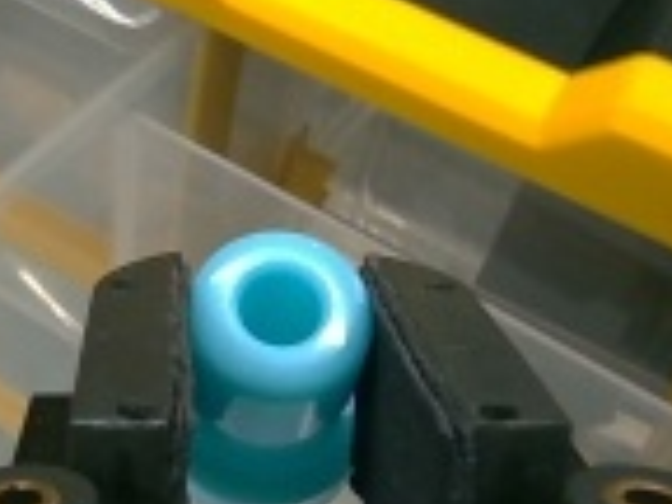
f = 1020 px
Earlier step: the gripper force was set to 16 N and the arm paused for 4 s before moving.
How much farther off is point (459, 137) than point (441, 497), in centimeters? Number only.
7.4
Please report the distance between the lens and point (11, 189). Measure in centimeters. Number only.
14.0
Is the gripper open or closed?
It is partly open, with its jaws closed around an object.
Depth ordering question: the blue bead located at (273, 380) in front of point (21, 263) relative to the camera? Return a boolean.
True
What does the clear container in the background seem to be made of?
It seems to be made of transparent plastic.
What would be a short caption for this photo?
Gripper holding a blue ring-shaped object
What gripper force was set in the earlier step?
16 N
